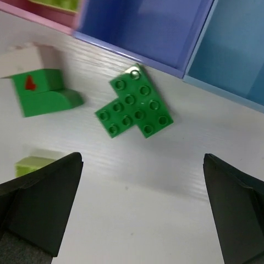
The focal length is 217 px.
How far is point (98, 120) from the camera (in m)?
0.225
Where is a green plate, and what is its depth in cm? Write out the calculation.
Pixel: (135, 109)
Endpoints: (112, 79), (147, 137)
Size in pixels = √((147 − 112)² + (137 − 79)²) = 68 px
True size ≈ 6.2 cm
Distance from the camera = focal length × true size ÷ size in pixels = 217 × 6.2 ÷ 68 = 19.8 cm
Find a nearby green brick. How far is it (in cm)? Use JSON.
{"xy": [43, 88], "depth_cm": 18.8}
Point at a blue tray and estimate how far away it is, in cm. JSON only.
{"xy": [135, 28], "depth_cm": 19.7}
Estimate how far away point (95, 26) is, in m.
0.152
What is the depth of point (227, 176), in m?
0.102
